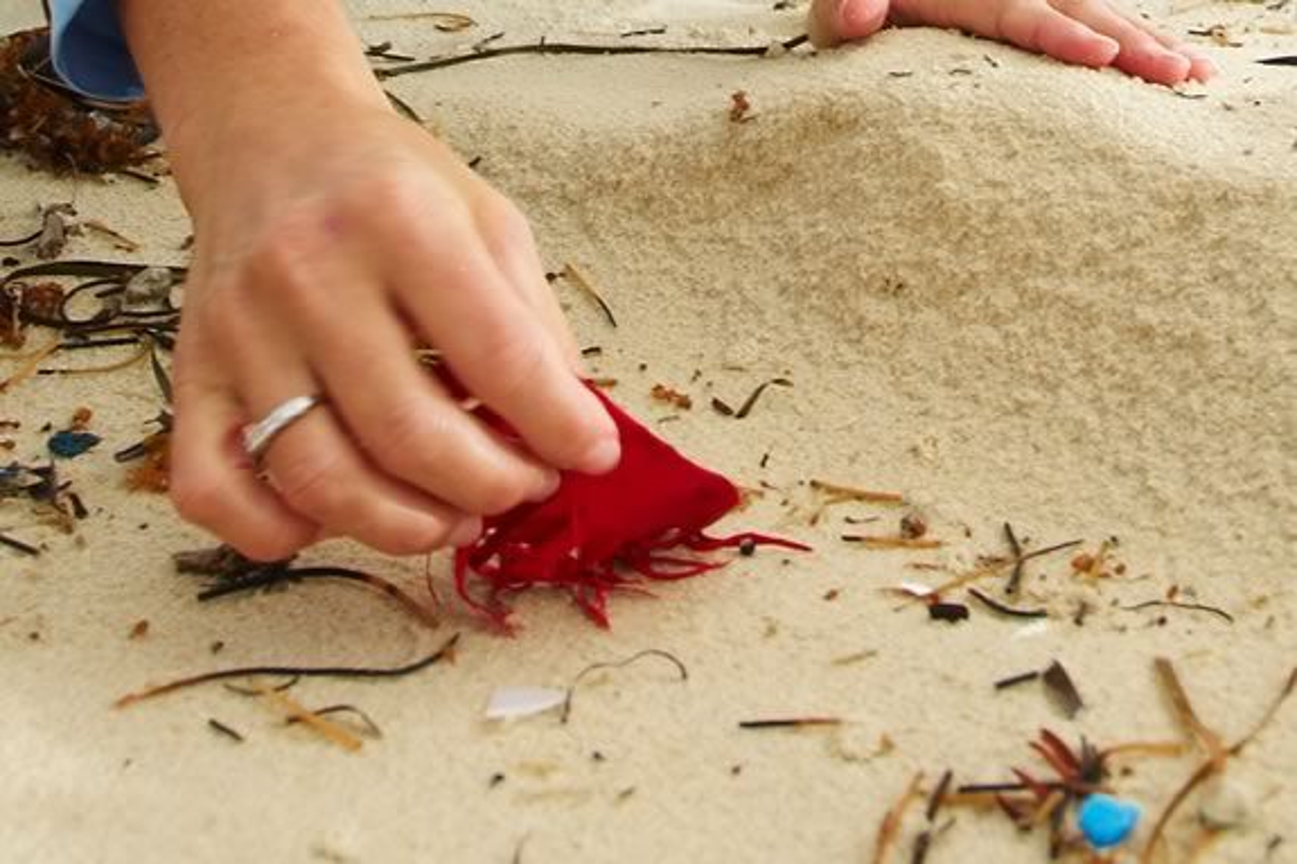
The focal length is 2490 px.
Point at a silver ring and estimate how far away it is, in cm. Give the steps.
Pixel: (276, 425)
Edge pixels: (244, 450), (323, 398)
Apparent size = √((323 − 244)² + (450 − 398)²) = 95 px
Actual size ≈ 2.1 cm
Distance from the camera = focal length × actual size ÷ apparent size = 2490 × 2.1 ÷ 95 = 55.0 cm
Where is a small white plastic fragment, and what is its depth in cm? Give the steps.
Pixel: (524, 702)
Edge pixels: (488, 707), (567, 695)
Apparent size = √((567 − 488)² + (707 − 695)²) = 80 px
Actual size ≈ 1.9 cm
Distance from the camera = focal length × actual size ÷ apparent size = 2490 × 1.9 ÷ 80 = 59.1 cm
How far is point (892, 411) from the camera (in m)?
0.714
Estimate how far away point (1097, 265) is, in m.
0.730
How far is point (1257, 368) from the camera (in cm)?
68.3
